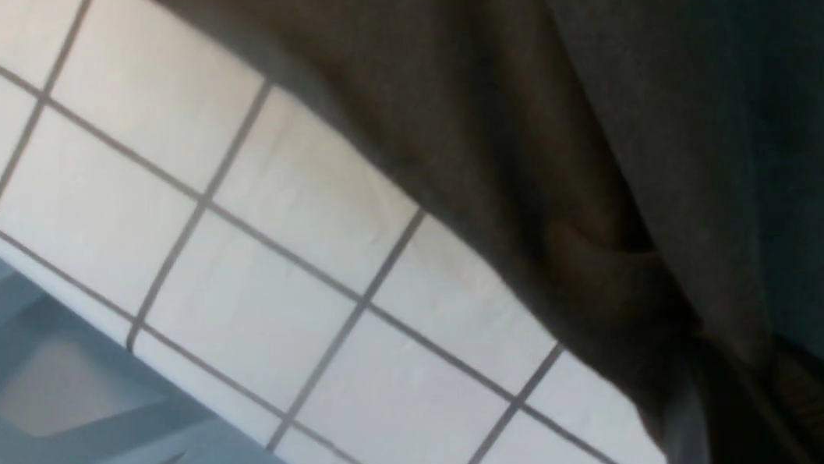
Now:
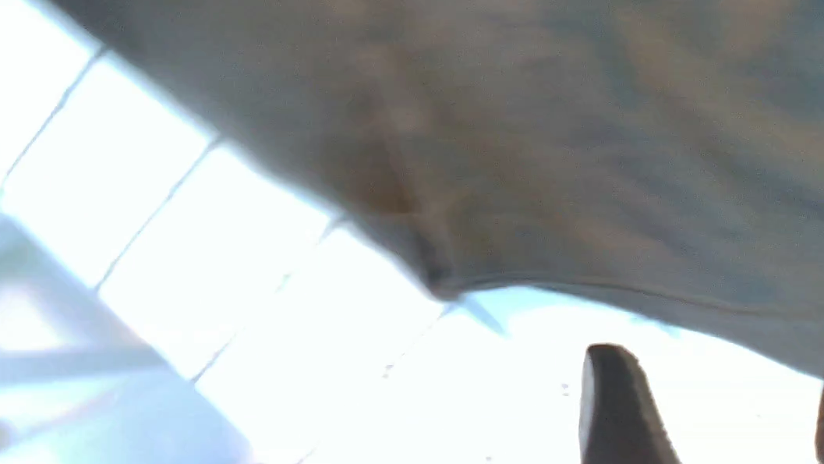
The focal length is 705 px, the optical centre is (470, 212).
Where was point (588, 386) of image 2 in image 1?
on the gripper
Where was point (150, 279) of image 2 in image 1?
[187, 325]
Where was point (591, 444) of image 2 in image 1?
on the gripper
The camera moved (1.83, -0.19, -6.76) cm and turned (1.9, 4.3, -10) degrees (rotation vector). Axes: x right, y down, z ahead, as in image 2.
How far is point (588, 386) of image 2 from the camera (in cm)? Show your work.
In image 1: it moves with the camera, so can't triangulate
Estimated depth ≈ 9.8 cm
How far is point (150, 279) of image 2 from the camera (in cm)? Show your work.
In image 1: (187, 325)
Lens distortion: small
Corrected for the turn = (187, 325) rotated by (-1.9, -4.3, 10) degrees = (104, 296)
Parallax in x = 104 − 150 = -46 px
Pixels from centre = 104 − 470 = -366 px
Depth = (focal length × move right − pixels from centre × move ahead) / parallax = (705 × 1.83 − (-366) × (-6.76)) / (-46) = (1290.15 − 2474.16) / (-46) = -1184.01 / (-46) = 25.7 cm
